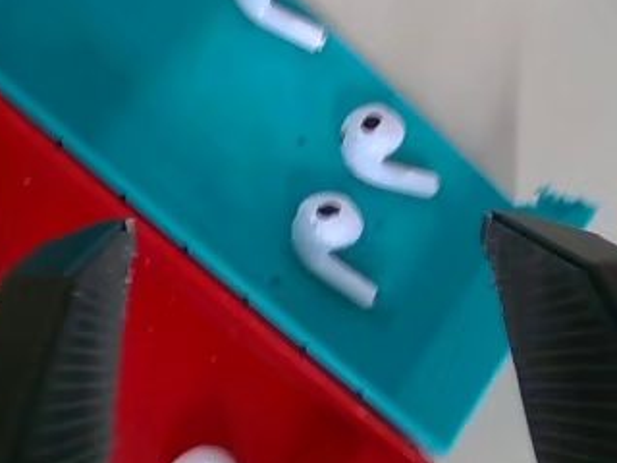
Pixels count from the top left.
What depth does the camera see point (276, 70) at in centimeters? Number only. 22.3
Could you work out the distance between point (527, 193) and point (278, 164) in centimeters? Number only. 9.0
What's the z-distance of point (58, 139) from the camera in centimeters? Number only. 18.7
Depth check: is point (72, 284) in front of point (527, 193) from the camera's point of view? yes
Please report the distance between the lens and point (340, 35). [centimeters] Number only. 23.5
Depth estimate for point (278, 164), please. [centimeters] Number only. 21.9
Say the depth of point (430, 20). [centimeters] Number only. 25.3
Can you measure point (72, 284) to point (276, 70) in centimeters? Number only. 15.9
